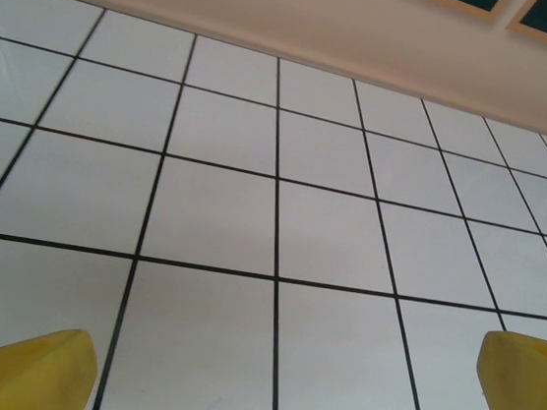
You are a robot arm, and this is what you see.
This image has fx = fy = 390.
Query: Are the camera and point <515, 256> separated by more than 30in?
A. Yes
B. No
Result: B.
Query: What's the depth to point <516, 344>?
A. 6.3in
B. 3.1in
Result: B.
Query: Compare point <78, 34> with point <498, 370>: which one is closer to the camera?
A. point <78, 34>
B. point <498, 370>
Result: B.
